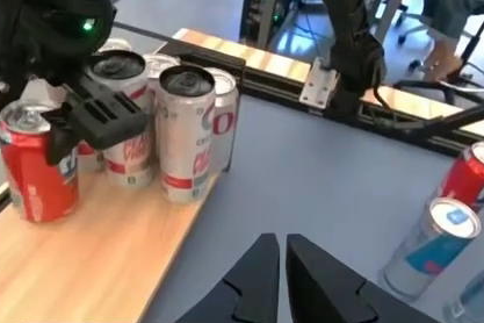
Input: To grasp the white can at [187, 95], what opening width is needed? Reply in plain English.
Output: Measured across, the white can at [187, 95] comes to 52 mm.
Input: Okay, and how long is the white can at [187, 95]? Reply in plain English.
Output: From one end to the other, the white can at [187, 95] is roughly 158 mm.
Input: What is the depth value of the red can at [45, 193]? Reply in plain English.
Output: In camera coordinates, the red can at [45, 193] has a depth of 386 mm.
